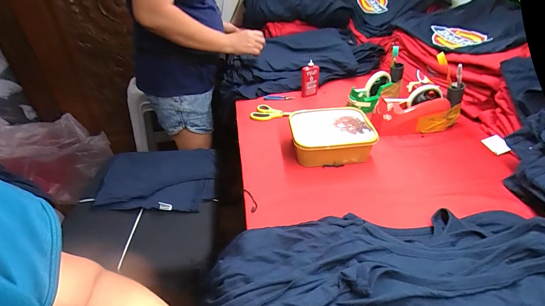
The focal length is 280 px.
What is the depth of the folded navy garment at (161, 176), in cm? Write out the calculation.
Edge pixels: (104, 177), (214, 181)
Actual size: about 34.1 cm
Apparent size = sqrt((214 - 104)^2 + (181 - 177)^2) = 110 px
Depth = focal length * actual size / apparent size = 280 * 34.1 / 110 = 86.8 cm
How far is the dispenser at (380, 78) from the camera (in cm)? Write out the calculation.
Edge pixels: (398, 50), (346, 104)
Actual size: about 23.3 cm
Apparent size = sqrt((398 - 346)^2 + (104 - 50)^2) = 75 px
Depth = focal length * actual size / apparent size = 280 * 23.3 / 75 = 87.0 cm
